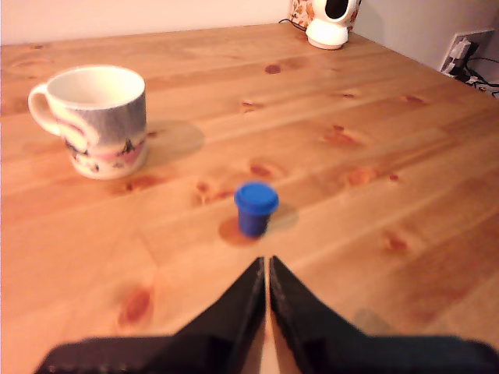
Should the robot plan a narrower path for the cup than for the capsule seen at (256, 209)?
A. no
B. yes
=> A
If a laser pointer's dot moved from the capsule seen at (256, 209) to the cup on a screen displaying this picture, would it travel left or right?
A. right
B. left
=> B
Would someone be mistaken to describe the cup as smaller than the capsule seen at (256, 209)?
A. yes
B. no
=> A
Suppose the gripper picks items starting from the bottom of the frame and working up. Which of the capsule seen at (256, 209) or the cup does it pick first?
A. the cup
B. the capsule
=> B
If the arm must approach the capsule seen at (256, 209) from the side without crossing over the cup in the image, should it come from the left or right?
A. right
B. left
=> A
